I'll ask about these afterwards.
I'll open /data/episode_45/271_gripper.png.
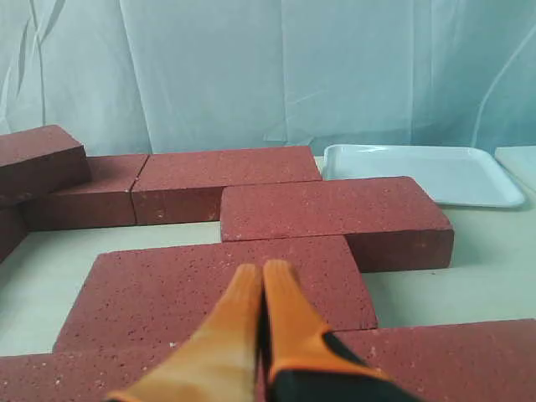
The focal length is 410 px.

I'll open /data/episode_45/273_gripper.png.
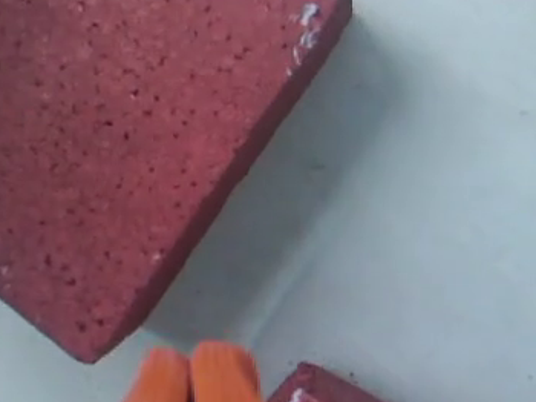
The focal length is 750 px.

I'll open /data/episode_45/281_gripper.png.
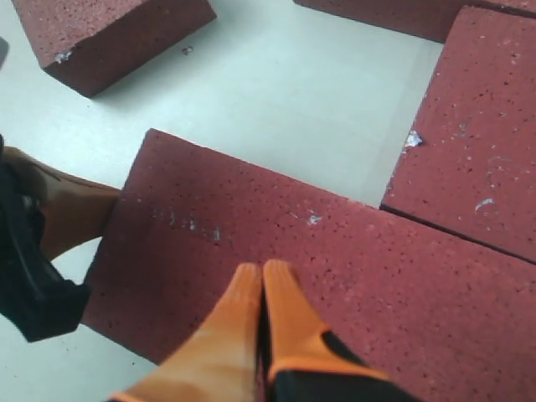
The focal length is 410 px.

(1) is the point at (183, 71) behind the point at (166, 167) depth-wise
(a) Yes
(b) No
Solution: (a)
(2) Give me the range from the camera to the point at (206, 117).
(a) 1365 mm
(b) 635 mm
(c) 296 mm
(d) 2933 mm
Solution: (c)
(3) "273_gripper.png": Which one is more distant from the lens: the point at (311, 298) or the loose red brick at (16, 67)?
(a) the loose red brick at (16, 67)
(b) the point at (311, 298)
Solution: (b)
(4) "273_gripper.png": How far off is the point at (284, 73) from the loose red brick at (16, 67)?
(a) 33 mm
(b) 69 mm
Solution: (b)
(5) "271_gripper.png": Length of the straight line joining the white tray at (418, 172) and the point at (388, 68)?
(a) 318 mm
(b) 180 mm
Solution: (b)
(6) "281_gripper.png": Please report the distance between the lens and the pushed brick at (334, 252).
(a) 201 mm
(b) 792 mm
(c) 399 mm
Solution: (a)
